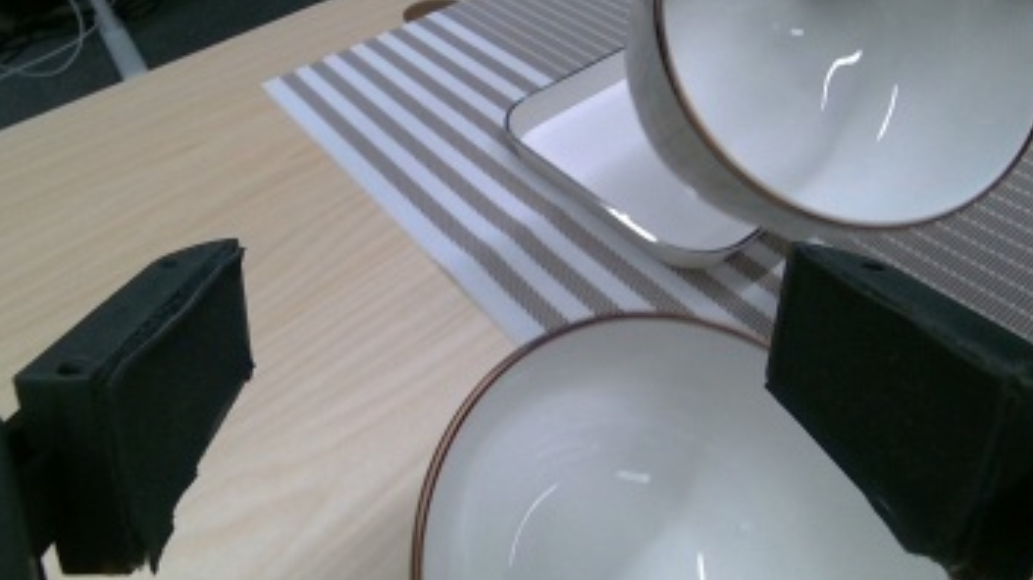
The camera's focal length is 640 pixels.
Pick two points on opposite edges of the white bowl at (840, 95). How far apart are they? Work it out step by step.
Real size: about 12.9 cm
Opposite edges: (633, 12), (1031, 130)
Size in pixels = sqrt((1031 - 633)^2 + (130 - 12)^2) = 415 px
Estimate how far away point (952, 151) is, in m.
0.209
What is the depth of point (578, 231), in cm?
32.4
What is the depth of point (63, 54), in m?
1.796
